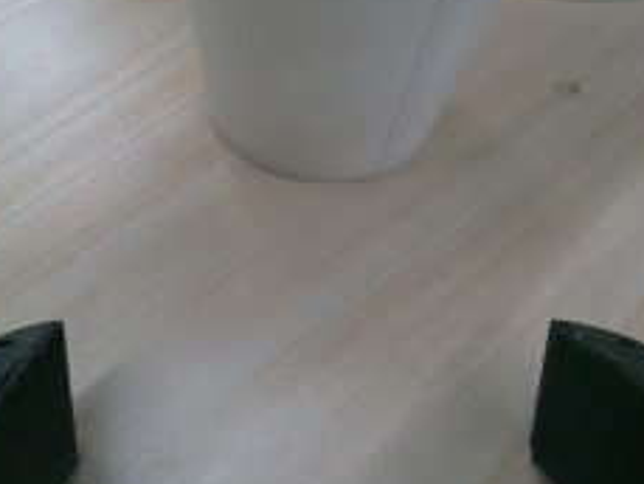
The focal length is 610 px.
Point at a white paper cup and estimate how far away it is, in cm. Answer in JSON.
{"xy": [336, 57], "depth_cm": 10.3}
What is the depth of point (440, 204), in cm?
12.9
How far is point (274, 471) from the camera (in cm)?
10.2
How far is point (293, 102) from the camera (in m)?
0.114
